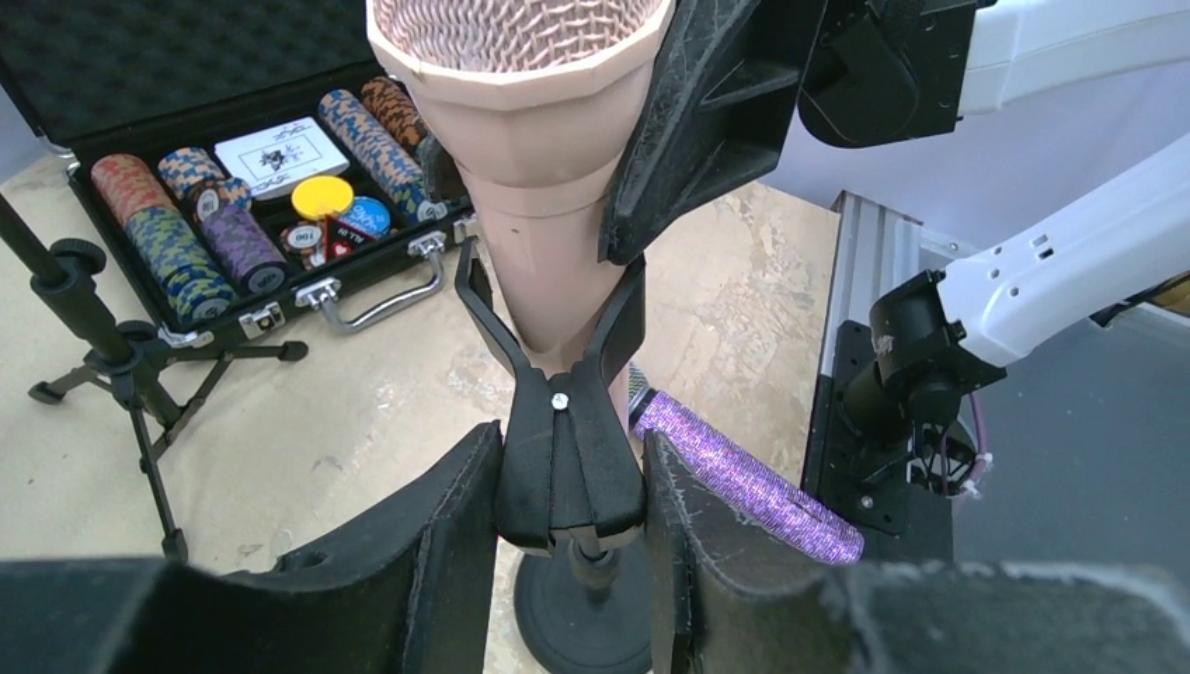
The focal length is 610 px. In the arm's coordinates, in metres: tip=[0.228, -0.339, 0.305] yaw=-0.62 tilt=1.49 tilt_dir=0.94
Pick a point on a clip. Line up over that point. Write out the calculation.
Clip: at (566, 457)
Going straight down, the gripper lands at: (571, 441)
Error right in the picture ≈ -0.003 m
Error up in the picture ≈ -0.012 m
Picture right, in the arm's axes = (cos(yaw), sin(yaw)) = (cos(-0.62), sin(-0.62)) = (0.814, -0.581)
Picture up, in the arm's axes = (-sin(yaw), cos(yaw)) = (0.581, 0.814)
Move = error right · picture right + error up · picture up = -0.003 · (0.814, -0.581) + (-0.012) · (0.581, 0.814) = (-0.009, -0.008) m
Goal = tip + move = (0.228, -0.339) + (-0.009, -0.008) = (0.219, -0.347) m
Length of the move = √((-0.009)² + (-0.008)²) = 0.012 m
Already lined up (within 0.02 m)? 0.012 < 0.02, so yes
